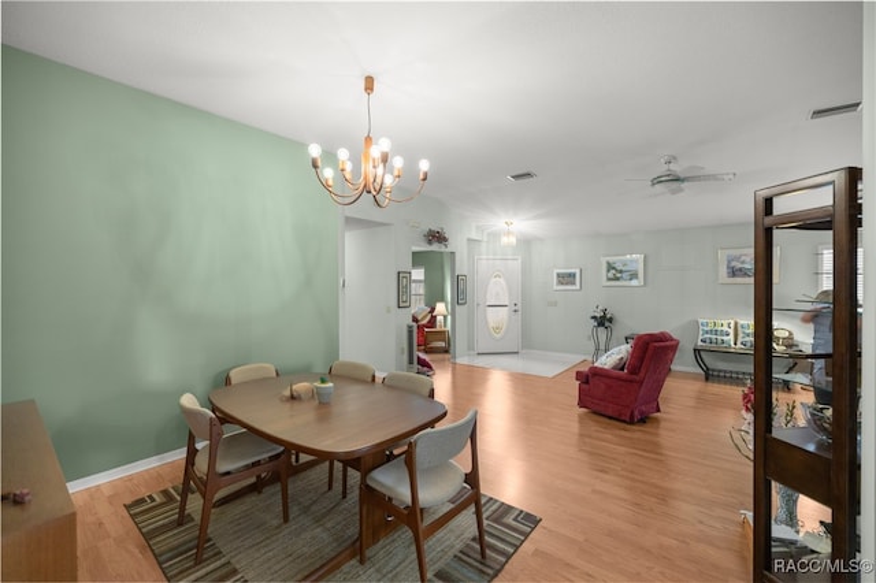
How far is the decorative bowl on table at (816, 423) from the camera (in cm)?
154.8
